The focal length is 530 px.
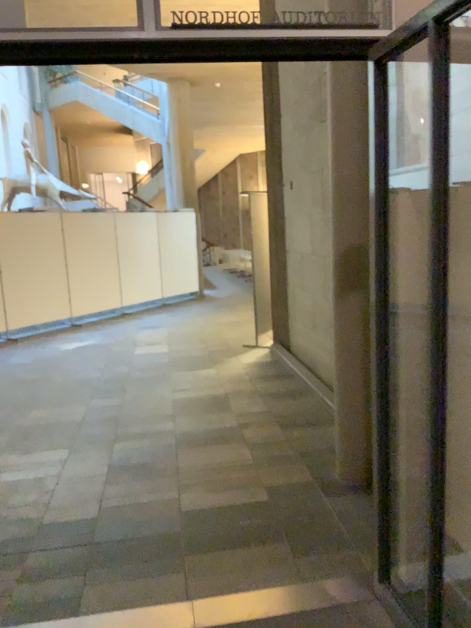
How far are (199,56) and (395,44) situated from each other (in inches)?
26.0

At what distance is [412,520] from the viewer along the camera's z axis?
6.93ft

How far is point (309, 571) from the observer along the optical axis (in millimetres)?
2348

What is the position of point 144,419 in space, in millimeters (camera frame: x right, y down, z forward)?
(-738, 924, 4340)

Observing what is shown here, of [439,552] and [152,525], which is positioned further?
[152,525]

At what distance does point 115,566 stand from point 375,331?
1603 mm

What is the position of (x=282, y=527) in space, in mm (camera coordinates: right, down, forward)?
(244, 1127, 2699)

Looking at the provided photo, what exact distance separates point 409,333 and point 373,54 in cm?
103

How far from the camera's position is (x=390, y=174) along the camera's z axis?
6.56ft

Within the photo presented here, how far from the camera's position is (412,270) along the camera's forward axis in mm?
1967

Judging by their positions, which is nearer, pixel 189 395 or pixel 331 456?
pixel 331 456

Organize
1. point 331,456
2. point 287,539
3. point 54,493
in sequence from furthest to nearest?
point 331,456, point 54,493, point 287,539

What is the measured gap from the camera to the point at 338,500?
9.58 feet

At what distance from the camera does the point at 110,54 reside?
180cm

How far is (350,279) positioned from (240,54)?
57.8 inches

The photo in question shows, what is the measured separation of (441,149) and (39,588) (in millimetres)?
2378

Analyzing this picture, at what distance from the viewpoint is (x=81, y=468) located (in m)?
3.50

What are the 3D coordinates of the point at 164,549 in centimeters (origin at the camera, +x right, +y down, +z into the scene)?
(-34, 118, 256)

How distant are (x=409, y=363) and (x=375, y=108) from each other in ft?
3.17

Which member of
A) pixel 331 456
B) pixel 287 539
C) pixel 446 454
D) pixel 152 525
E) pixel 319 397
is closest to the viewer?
pixel 446 454

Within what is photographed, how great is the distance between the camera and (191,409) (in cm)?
452

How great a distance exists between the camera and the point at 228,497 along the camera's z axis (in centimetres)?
303
